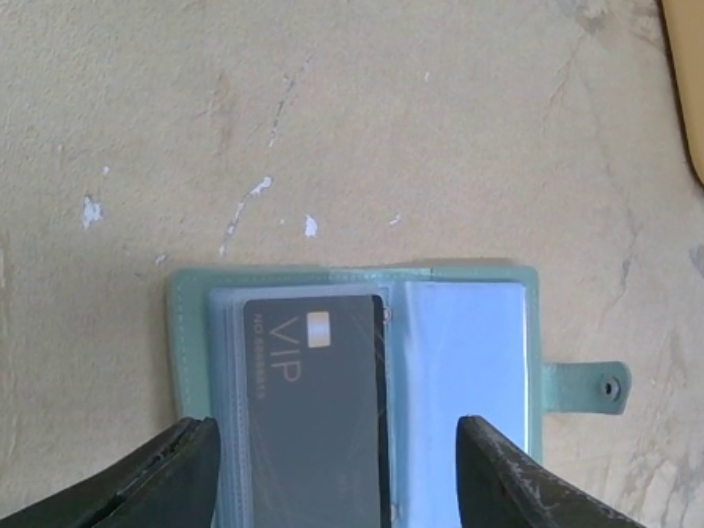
Operator: Would you say the black credit card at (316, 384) is less than 100 mm from the gripper's fingertips? (Y/N)
Robot: Y
